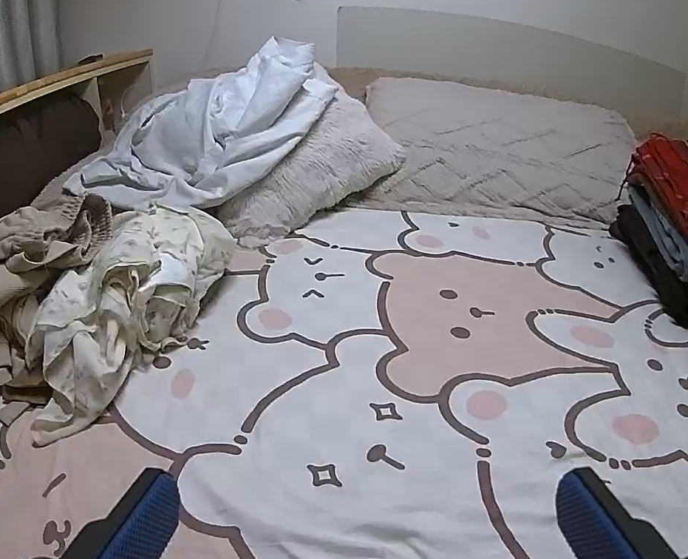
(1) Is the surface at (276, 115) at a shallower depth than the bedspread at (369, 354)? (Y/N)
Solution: N
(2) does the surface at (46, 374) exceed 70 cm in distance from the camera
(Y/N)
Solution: N
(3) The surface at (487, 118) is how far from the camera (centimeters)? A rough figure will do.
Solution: roughly 87 cm
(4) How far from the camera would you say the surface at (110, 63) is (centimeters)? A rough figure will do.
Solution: roughly 92 cm
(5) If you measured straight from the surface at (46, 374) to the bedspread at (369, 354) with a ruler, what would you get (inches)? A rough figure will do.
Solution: roughly 14 in
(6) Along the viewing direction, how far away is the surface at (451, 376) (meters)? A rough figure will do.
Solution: roughly 0.46 m
